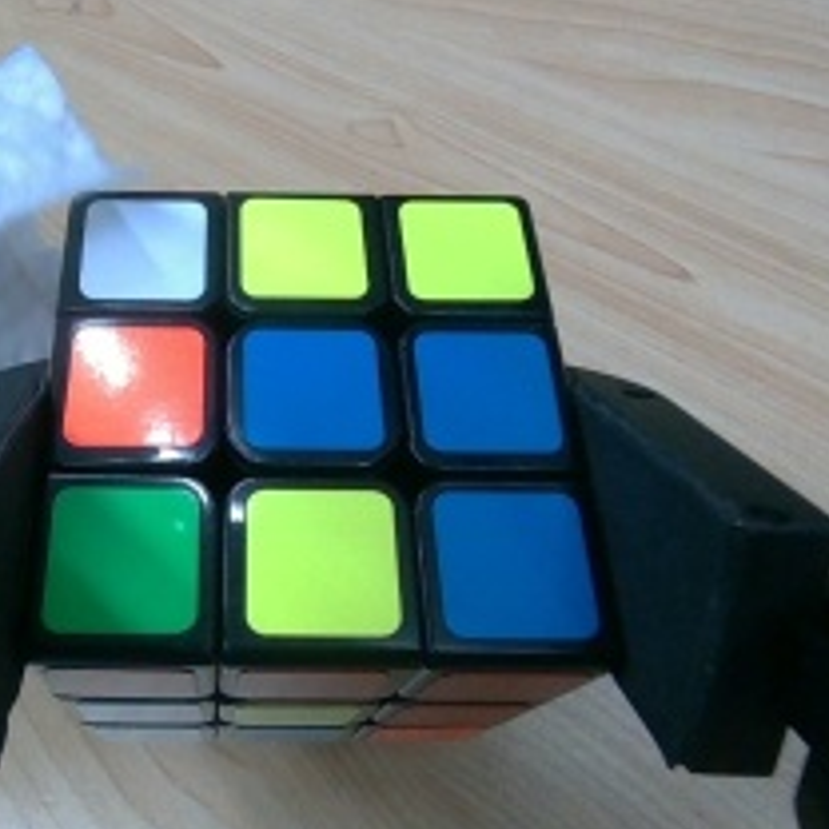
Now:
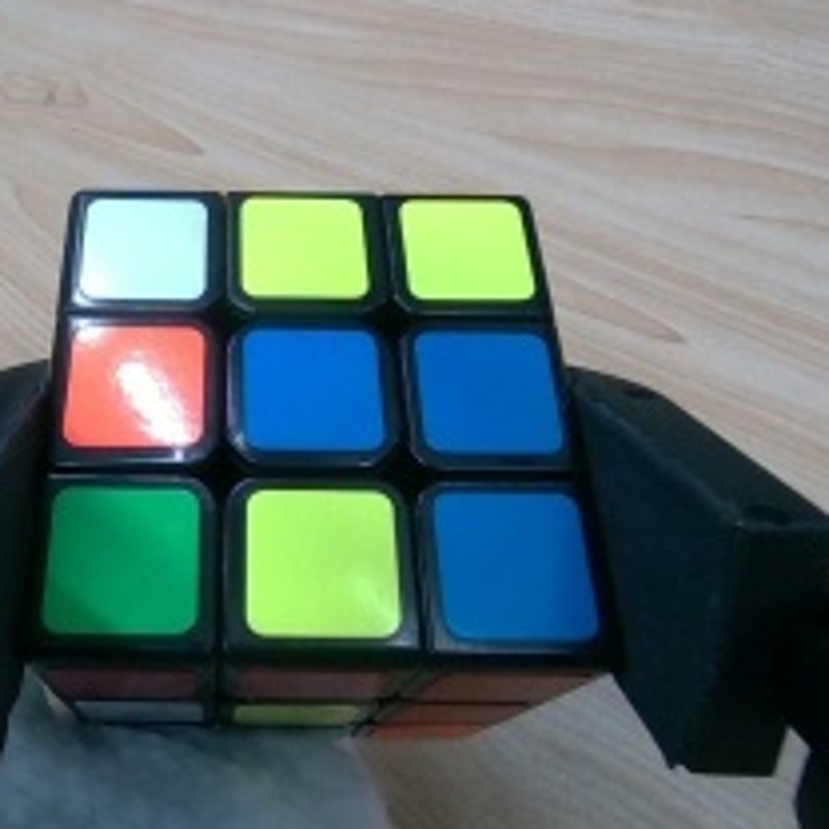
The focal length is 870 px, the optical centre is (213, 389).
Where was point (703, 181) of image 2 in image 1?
[736, 117]
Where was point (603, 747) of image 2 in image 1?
hidden
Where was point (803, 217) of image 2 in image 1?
out of view
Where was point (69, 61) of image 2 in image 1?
out of view
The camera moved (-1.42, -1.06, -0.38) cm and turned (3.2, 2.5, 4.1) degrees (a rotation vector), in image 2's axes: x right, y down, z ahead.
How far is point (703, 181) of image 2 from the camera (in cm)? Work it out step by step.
Same point in image 1: (736, 117)
Lens distortion: small
With the camera's turn undone = (736, 117) rotated by (-3.2, -2.5, -4.1) degrees = (660, 142)
Parallax in x = 660 - 703 = -43 px
Pixels from centre = 660 - 213 = 447 px
Depth = (focal length × move right - pixels from centre × move ahead) / parallax = (870 × (-1.42) - 447 × (-0.38)) / (-43) = (-1235.4 - (-169.86)) / (-43) = -1065.54 / (-43) = 24.8 cm
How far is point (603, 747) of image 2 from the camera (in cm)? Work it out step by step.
Same point in image 1: hidden, so can't triangulate
Depth ≈ 16.9 cm
